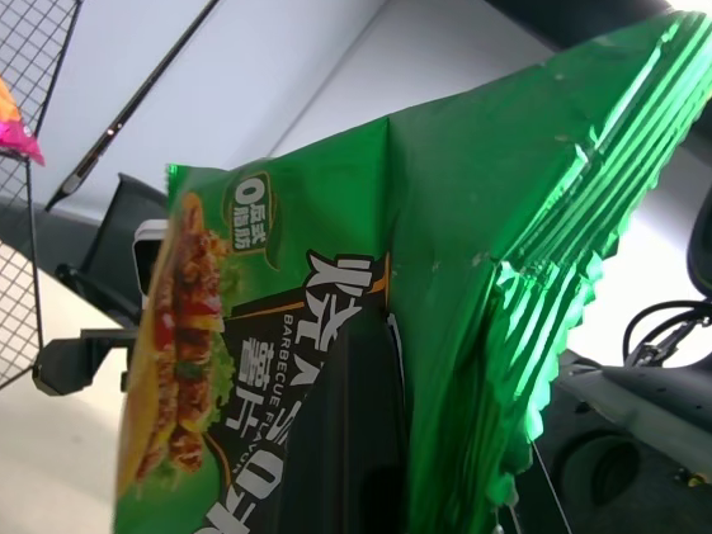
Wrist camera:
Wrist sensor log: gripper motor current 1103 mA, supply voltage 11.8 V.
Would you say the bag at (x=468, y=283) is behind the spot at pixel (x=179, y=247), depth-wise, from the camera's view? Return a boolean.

False

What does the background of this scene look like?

It is a plain, pale whitish background with some black equipment around.

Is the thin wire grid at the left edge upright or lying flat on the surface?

It looks like it is standing upright.

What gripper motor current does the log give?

1103 mA.

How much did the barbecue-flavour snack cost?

The photo doesn't show a price, so I can't tell what it cost.

